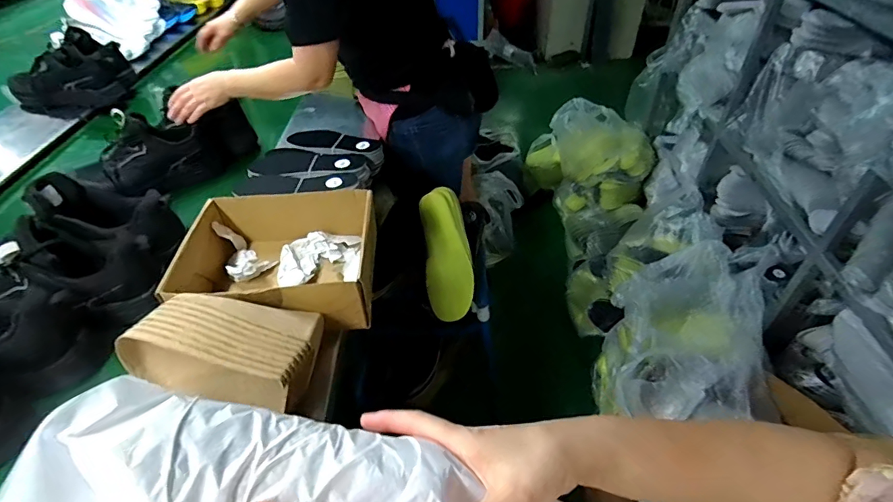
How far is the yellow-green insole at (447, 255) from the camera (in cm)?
101.7
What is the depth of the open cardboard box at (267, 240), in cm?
70.9
